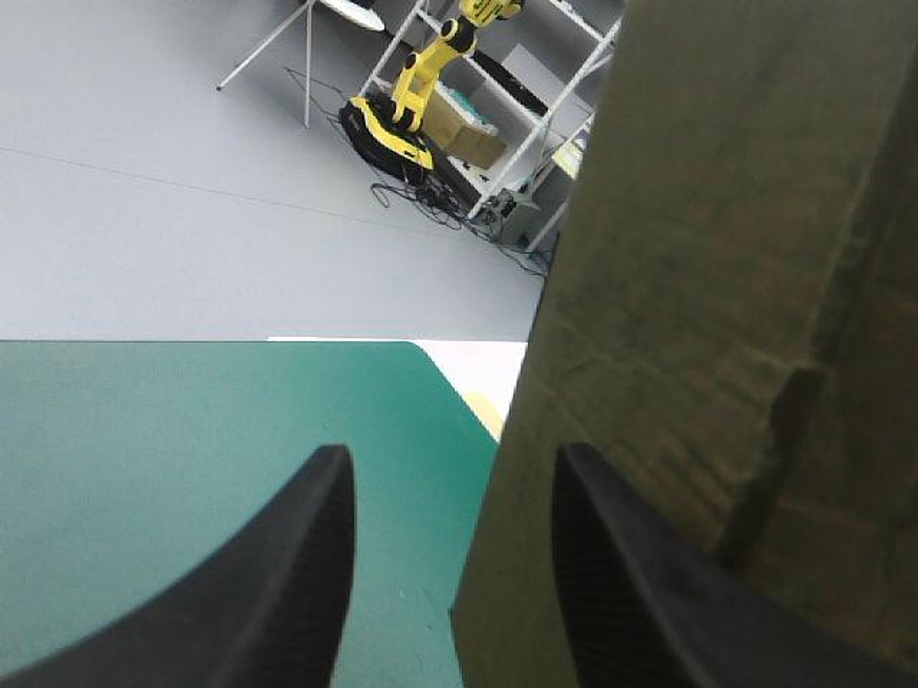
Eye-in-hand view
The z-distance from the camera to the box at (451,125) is fifteen feet.
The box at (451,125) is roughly one foot across.
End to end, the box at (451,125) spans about two feet.
